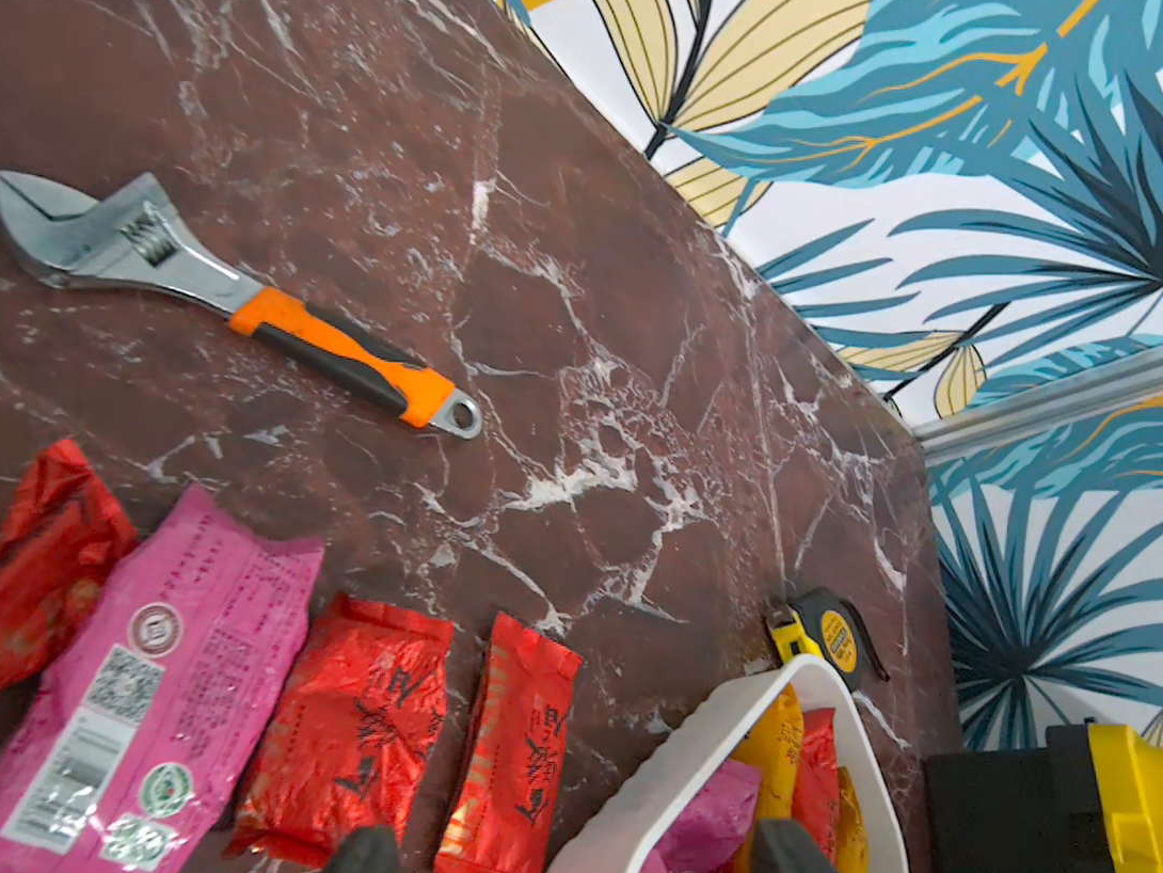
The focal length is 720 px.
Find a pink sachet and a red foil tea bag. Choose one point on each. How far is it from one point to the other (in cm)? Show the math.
Pink sachet: pixel (122, 761), depth: about 20.3 cm
Red foil tea bag: pixel (499, 828), depth: about 30.3 cm
Difference in the image plane: about 11.9 cm
Depth difference = 30.3 - 20.3 = 10.0 cm
Distance = sqrt(difference in the image plane^2 + depth difference^2) = sqrt(11.9^2 + 10.0^2) = 15.5 cm
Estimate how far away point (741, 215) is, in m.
0.659
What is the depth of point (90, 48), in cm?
28.4
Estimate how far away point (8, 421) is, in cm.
23.2
